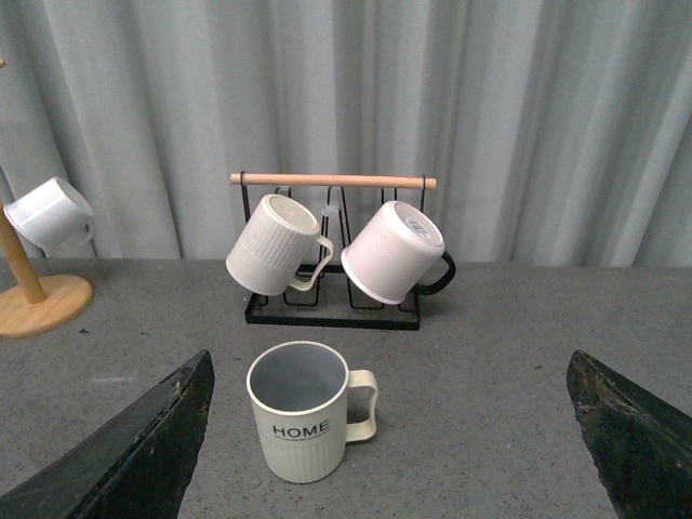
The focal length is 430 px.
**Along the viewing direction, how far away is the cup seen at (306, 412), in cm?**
Looks like 32.1 centimeters.

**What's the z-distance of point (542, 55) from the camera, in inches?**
21.9 inches.

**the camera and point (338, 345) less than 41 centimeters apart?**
No.

